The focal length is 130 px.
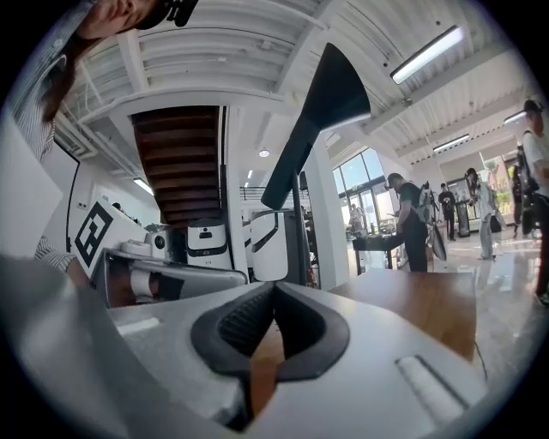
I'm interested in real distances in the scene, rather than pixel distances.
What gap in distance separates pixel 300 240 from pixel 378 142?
141.84 inches

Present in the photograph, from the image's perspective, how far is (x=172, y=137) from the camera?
4.514 feet

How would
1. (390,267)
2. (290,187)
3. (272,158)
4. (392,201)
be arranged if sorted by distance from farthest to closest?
(272,158), (392,201), (390,267), (290,187)

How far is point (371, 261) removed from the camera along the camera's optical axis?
1490 mm

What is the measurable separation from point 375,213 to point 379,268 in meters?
6.517

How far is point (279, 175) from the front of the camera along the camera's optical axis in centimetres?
21.2

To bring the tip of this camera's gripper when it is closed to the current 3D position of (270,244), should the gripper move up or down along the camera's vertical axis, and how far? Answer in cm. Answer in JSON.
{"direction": "down", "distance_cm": 23.9}

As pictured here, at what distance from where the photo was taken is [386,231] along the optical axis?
1.207 meters

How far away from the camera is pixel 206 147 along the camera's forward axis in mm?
1728

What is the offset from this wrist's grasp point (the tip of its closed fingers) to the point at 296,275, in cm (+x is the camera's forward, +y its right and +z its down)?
(132.4, 25.3, 61.1)

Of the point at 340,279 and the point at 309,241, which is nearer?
the point at 340,279

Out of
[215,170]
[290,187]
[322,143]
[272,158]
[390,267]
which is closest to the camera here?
[290,187]

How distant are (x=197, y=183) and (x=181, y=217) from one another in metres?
0.948

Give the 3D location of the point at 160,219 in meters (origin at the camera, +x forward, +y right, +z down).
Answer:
(2.251, -2.472, 0.000)

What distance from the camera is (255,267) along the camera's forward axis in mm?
1475

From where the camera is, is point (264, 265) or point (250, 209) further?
point (250, 209)

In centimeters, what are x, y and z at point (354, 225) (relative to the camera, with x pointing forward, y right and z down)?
(598.0, 404.2, 30.8)

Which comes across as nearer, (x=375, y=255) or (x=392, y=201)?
(x=375, y=255)

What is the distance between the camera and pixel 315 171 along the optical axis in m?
1.267

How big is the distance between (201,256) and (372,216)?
23.851 ft

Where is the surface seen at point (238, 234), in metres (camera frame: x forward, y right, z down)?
(1.113, -0.330, 0.137)

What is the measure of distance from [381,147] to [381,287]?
3.437 metres

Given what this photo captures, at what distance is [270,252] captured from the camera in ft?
4.668

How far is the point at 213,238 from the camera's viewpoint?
5.337ft

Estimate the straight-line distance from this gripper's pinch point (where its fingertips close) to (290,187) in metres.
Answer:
0.160

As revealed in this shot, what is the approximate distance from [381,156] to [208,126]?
6.558 meters

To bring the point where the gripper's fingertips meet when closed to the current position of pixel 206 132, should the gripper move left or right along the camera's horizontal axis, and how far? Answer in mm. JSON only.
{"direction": "left", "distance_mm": 996}
